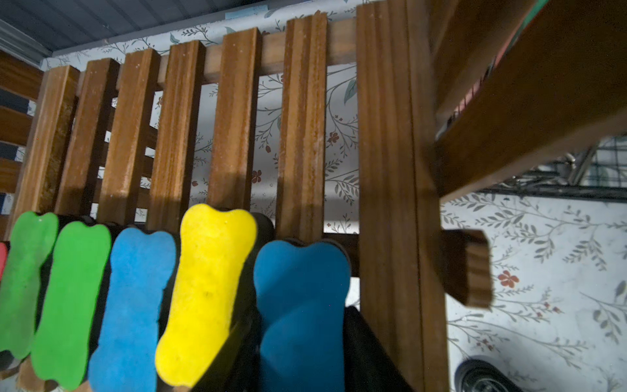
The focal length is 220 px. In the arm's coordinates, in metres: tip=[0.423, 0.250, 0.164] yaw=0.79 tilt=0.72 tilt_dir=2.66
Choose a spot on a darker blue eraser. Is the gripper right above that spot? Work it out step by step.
Darker blue eraser: pixel (302, 288)
Spot straight below the gripper: (304, 317)
Error right in the image ≈ 0.003 m
Error up in the image ≈ 0.014 m
Image right, in the arm's axes = (cos(yaw), sin(yaw)) = (cos(0.79), sin(0.79)) = (0.704, 0.710)
Image up, in the arm's axes = (-sin(yaw), cos(yaw)) = (-0.710, 0.704)
Move = error right × image right + error up × image up = 0.003 × (0.704, 0.710) + 0.014 × (-0.710, 0.704) = (-0.008, 0.012) m
Target = tip + move = (0.423, 0.250) + (-0.008, 0.012) = (0.415, 0.262) m
Length of the move = √((-0.008)² + 0.012²) = 0.014 m
Lined up (within 0.02 m)? 0.014 < 0.02, so yes
